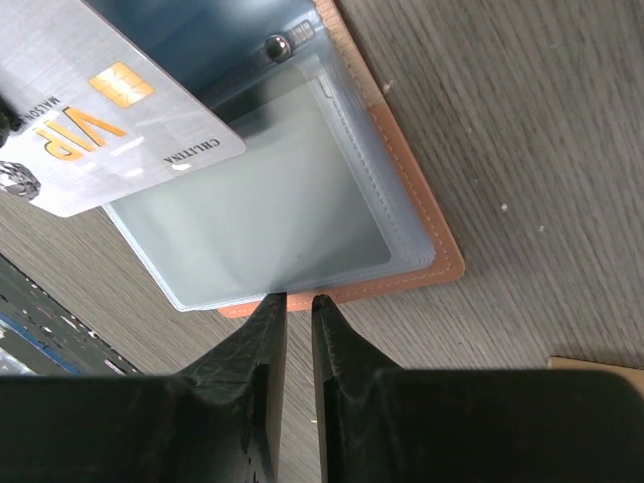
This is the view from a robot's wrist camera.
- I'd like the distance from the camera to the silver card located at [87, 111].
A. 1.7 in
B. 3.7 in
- B.
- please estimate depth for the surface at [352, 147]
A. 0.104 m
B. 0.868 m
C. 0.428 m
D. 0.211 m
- A.
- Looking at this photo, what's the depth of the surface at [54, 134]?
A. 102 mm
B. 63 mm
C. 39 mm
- A.
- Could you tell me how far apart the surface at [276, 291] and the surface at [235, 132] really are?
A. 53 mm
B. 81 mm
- A.
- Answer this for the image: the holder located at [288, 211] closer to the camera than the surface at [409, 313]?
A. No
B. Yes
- B.
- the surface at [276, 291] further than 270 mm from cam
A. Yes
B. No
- B.
